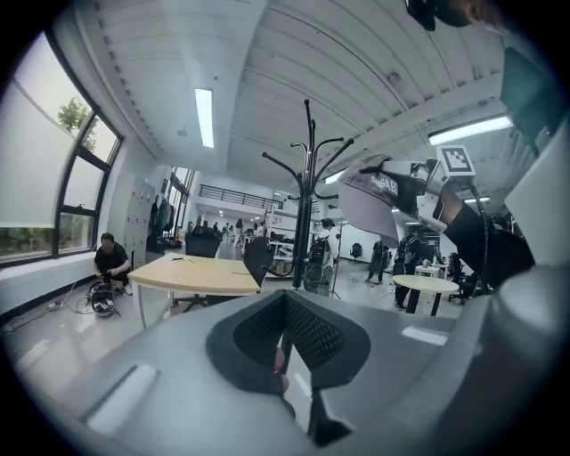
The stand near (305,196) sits 0.49 m from the camera.
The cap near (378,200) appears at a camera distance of 0.21 m.
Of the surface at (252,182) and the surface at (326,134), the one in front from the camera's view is the surface at (326,134).
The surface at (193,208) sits 4.48 m from the camera.
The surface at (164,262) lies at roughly 1.01 m from the camera.
